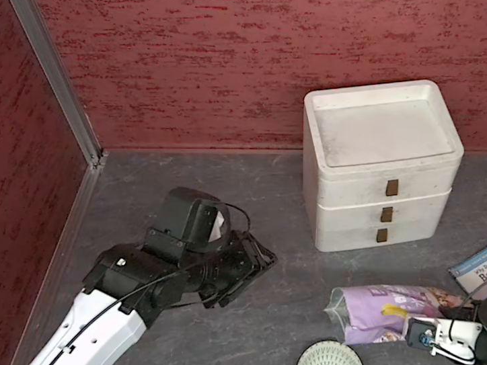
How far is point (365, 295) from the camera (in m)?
0.667
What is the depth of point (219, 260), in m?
0.625
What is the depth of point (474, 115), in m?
1.175
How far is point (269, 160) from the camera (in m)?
1.221
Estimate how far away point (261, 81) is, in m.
1.103
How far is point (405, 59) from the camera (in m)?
1.058
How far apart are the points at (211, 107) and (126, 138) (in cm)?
24.9
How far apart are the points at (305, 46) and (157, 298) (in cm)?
69.9
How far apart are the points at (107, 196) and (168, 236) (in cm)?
67.4
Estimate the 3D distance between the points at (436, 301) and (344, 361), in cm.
23.5
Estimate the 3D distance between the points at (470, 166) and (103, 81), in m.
0.900
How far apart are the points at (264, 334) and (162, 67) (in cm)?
61.3
